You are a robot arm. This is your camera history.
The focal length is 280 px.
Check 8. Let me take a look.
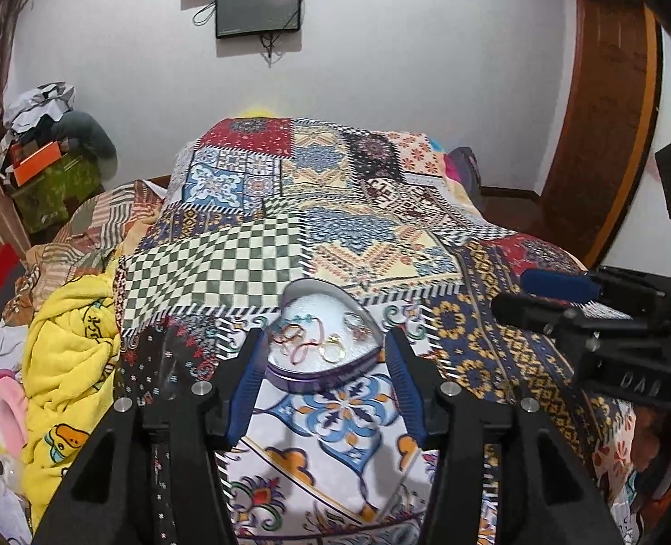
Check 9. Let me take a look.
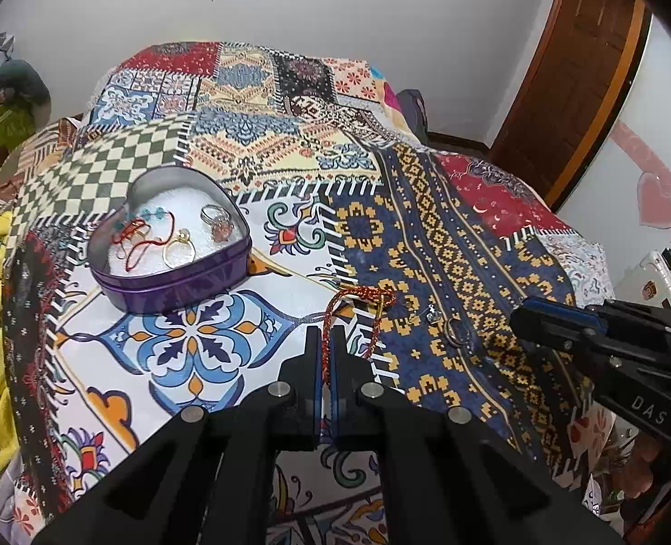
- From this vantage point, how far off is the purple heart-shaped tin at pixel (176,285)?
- Roughly 12.9 cm.
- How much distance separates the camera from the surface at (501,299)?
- Roughly 19.1 cm.
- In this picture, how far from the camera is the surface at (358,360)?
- Roughly 9.7 cm.
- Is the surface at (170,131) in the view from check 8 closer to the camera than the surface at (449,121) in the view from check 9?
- Yes.
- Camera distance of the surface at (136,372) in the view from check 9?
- Roughly 10.8 cm.
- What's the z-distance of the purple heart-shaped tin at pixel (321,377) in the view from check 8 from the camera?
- Roughly 19.9 cm.
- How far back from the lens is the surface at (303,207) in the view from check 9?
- Roughly 20.4 cm.
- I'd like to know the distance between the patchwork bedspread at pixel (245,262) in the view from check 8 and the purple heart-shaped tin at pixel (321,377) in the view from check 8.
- Roughly 15.6 cm.
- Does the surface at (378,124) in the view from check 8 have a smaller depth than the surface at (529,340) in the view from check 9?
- No.
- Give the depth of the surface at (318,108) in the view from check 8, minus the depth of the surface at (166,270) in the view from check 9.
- 114.3 cm.
